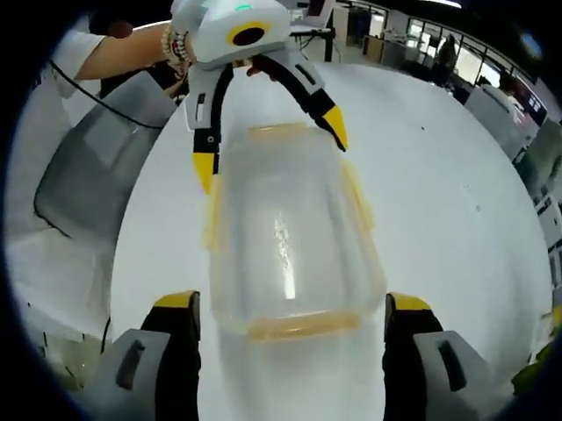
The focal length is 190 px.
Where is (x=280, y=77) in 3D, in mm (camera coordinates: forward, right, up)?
(142, -7, 129)

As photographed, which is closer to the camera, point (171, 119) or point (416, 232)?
point (416, 232)

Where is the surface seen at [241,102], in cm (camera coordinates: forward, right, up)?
(35.4, -10.5, 25.0)

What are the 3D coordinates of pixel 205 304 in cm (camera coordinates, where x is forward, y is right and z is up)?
(15.7, -8.2, -9.1)

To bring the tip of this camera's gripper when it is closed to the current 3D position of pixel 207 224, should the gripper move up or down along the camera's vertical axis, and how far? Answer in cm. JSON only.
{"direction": "up", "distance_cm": 4.2}

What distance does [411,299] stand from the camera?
7.8 cm

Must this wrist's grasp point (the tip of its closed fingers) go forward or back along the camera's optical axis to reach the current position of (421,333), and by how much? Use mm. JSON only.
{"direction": "back", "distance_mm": 77}

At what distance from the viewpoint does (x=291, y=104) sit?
1.090 ft

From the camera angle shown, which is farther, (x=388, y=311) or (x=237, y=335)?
(x=237, y=335)

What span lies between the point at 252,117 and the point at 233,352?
1.183ft

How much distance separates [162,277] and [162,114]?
441 mm

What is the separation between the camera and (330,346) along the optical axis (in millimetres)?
135

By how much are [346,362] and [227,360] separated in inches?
4.39

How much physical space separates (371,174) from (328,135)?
100 millimetres

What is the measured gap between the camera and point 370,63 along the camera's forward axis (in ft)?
8.54

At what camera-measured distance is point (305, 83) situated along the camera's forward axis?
5.58 inches

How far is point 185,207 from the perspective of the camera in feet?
0.71

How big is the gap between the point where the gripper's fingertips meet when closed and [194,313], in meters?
0.08

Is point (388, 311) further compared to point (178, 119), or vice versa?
point (178, 119)

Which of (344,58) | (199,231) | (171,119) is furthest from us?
(344,58)

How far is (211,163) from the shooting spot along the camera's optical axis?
0.15m

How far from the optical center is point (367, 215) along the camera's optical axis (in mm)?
202

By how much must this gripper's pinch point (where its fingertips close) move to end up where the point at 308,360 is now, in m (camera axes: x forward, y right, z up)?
(0.002, 0.007, -0.079)

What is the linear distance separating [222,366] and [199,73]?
0.27 metres

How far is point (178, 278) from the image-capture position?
170mm

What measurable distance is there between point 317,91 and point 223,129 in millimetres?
213

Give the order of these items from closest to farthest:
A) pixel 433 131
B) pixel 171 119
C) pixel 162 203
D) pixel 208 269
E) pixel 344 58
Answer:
1. pixel 208 269
2. pixel 162 203
3. pixel 433 131
4. pixel 171 119
5. pixel 344 58
